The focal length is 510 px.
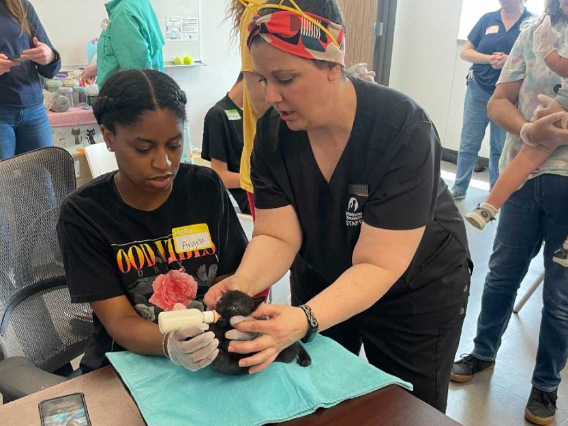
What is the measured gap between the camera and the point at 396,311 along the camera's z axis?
3.90ft

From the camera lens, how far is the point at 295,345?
0.97 metres

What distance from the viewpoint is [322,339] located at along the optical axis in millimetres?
1044

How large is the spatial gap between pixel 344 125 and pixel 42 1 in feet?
11.2

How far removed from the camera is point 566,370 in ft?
7.20

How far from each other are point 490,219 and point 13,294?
1596 mm

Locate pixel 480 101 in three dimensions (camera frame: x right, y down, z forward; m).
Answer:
(1.50, -0.85, 3.90)

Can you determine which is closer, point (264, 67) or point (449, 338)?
point (264, 67)

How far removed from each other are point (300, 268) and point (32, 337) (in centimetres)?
68

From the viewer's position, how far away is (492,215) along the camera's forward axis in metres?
1.89

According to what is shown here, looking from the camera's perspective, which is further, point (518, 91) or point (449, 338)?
point (518, 91)

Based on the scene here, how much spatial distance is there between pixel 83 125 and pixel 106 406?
3.19 m

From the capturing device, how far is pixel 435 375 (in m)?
1.21

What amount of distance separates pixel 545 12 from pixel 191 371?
5.23 ft

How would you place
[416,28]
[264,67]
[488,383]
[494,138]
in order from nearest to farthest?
1. [264,67]
2. [488,383]
3. [494,138]
4. [416,28]

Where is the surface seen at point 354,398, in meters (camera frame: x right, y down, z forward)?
(0.12, 0.32, 0.88)

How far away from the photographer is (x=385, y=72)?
5499 millimetres

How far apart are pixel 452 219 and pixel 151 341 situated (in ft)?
2.37

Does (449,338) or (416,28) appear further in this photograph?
(416,28)

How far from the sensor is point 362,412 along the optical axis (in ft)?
2.78

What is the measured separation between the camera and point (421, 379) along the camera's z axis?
1.20 metres

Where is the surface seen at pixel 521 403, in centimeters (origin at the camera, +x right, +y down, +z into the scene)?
(93, 75, 200)

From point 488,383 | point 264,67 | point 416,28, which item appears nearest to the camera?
point 264,67
